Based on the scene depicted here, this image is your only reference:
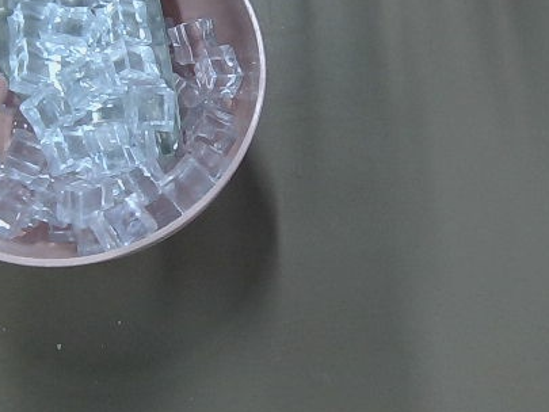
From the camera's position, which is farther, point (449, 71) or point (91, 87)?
point (449, 71)

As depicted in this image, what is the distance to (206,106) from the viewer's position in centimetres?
35.8

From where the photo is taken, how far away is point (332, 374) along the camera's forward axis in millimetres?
366

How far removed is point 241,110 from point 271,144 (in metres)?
0.061

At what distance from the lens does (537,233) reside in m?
0.390

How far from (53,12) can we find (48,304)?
0.553 ft

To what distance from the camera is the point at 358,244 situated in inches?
15.21

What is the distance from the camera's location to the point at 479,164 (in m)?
0.401

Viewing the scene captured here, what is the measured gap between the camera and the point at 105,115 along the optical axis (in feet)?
1.026

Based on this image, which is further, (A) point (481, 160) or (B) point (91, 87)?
(A) point (481, 160)

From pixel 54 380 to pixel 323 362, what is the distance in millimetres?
155

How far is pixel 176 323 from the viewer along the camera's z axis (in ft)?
1.220

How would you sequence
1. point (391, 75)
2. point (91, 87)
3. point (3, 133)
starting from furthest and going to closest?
point (391, 75) > point (3, 133) > point (91, 87)

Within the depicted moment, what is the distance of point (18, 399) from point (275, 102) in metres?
0.236

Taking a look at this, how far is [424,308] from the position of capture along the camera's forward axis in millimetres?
377

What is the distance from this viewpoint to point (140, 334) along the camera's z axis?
37.0 cm

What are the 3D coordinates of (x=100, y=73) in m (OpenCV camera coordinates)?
(-0.089, -0.068, 0.316)

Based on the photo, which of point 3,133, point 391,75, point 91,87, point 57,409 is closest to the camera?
point 91,87

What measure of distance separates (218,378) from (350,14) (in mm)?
254

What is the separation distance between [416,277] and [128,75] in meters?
0.205

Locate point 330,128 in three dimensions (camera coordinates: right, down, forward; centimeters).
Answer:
(3.6, -5.1, 40.5)

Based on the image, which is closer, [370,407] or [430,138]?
[370,407]

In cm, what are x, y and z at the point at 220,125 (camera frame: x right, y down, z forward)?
(-3.1, -4.6, 35.6)
